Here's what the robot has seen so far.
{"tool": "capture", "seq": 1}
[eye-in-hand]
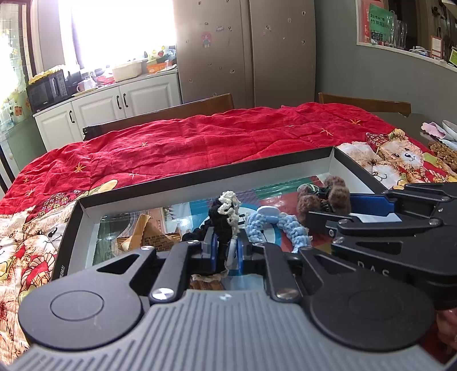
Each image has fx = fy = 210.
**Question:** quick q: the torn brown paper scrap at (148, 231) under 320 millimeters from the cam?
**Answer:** Yes.

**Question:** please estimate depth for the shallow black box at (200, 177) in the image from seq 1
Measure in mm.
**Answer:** Around 224 millimeters.

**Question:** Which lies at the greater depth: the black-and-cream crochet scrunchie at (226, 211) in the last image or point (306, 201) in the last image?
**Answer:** Point (306, 201) in the last image.

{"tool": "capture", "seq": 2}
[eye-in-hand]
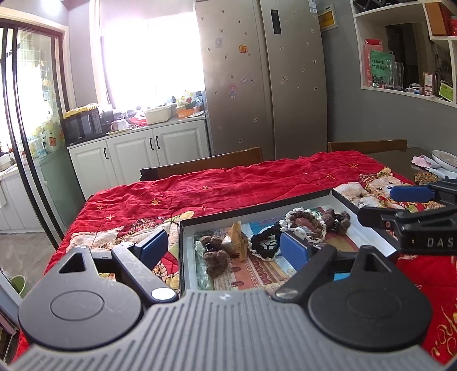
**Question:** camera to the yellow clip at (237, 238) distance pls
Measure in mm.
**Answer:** Around 317 millimeters.

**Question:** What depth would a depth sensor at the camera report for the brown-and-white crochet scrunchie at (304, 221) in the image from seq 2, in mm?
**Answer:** Around 357 millimeters.

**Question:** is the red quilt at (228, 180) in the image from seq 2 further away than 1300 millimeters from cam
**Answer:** No.

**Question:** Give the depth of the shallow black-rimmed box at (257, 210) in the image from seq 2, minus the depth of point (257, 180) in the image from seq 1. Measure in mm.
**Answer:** 158 millimeters.

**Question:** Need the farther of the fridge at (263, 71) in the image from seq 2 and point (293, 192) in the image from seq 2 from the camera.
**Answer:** The fridge at (263, 71) in the image from seq 2.

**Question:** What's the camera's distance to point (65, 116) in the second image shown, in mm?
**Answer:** Around 1521 millimeters.

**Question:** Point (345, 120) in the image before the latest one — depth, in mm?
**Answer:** Around 420 millimeters.

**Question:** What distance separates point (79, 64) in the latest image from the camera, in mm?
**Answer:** Around 1623 millimeters.

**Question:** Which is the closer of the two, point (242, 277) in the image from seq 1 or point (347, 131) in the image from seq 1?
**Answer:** Point (242, 277) in the image from seq 1.

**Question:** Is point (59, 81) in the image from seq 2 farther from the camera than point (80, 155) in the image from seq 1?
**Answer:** Yes.

